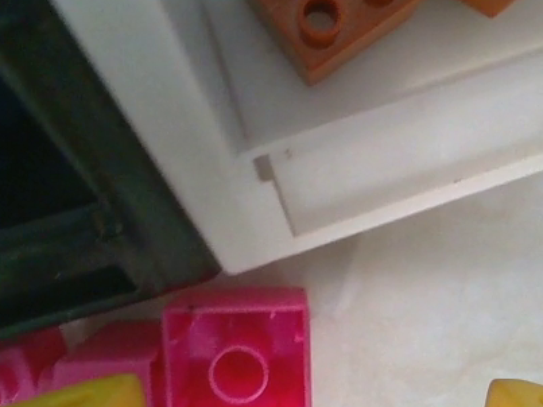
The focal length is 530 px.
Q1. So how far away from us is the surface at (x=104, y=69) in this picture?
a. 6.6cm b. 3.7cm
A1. a

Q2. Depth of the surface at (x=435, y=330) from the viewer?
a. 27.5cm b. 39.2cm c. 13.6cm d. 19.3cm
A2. c

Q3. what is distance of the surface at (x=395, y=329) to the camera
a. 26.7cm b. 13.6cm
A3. b

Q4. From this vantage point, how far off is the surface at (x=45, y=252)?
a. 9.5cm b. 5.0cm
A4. a

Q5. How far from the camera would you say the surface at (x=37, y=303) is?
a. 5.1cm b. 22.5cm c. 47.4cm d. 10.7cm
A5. d

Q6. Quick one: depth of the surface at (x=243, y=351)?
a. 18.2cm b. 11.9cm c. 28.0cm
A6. b

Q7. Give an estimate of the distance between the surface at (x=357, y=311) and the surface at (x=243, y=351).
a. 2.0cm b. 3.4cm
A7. b

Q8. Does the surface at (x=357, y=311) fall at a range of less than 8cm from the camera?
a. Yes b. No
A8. b

